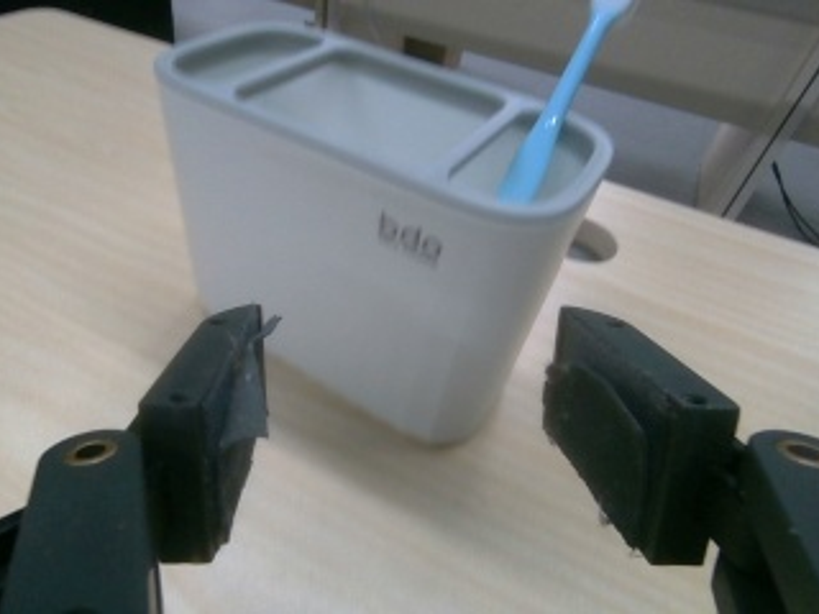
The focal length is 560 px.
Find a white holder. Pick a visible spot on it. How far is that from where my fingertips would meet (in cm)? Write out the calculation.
Where the fingertips would meet: pixel (401, 339), depth: about 11.2 cm
White holder: pixel (354, 280), depth: about 18.6 cm
Ahead = object depth - fingertip depth = 18.6 - 11.2 = 7.4 cm
Right of the fingertips: about -1.0 cm
Down from the fingertips: about -1.5 cm
Straight-line distance = sqrt(ahead^2 + right^2 + down^2) = sqrt(7.4^2 + (-1.0)^2 + (-1.5)^2) = 7.6 cm
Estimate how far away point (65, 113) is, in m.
0.38
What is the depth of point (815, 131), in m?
1.20
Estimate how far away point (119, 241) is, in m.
0.29
